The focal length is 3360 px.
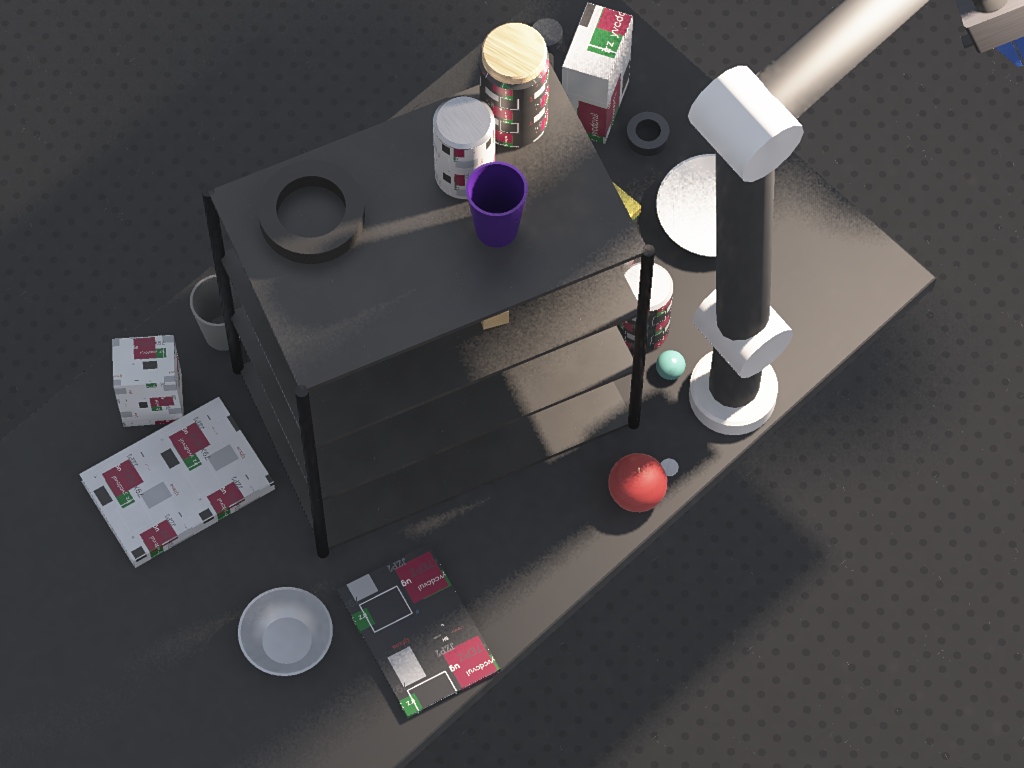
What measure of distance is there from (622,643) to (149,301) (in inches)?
34.95

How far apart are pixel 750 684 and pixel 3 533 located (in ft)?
4.08

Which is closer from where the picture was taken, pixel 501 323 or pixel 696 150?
pixel 501 323

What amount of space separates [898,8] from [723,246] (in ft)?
1.06

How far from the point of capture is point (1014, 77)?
5192mm

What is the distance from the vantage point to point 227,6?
5243mm

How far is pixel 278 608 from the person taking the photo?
3.96 m

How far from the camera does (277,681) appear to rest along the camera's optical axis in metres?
3.93

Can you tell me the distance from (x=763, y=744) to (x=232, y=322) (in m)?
1.18

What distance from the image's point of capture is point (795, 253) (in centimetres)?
417.0

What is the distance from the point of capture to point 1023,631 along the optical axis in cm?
481.0

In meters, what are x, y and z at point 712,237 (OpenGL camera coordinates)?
(0.249, 0.182, -4.174)

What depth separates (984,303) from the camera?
502.9 centimetres

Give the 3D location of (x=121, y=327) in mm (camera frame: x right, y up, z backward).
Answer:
(-583, 84, -5009)

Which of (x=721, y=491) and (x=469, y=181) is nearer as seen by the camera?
(x=469, y=181)

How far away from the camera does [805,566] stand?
15.916 ft

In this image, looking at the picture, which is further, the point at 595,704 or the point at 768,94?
the point at 595,704
